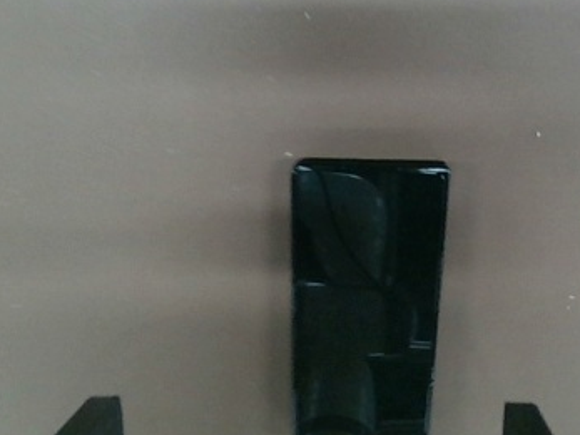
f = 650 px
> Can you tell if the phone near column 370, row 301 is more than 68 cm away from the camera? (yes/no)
No.
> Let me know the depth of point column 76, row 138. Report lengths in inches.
11.8 in.
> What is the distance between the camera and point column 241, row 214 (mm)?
309 mm.
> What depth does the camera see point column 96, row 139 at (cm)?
30.0 cm.
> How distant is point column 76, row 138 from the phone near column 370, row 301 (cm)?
15.4 cm.
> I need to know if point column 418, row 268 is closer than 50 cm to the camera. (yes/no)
Yes.
